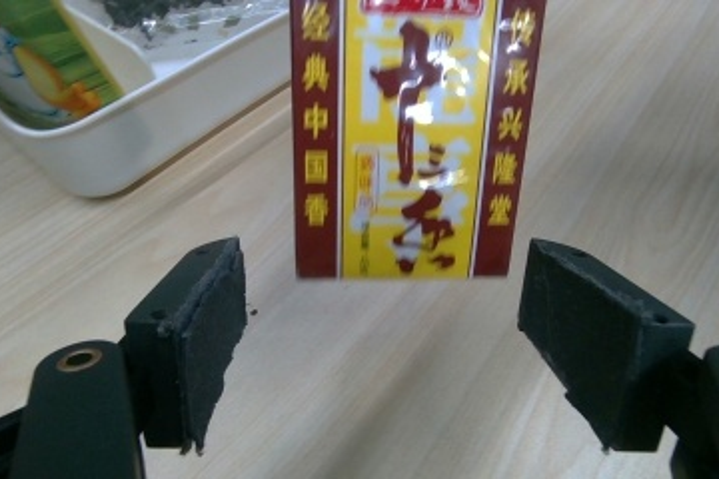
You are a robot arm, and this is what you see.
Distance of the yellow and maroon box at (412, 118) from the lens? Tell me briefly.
I'd say 10.8 cm.

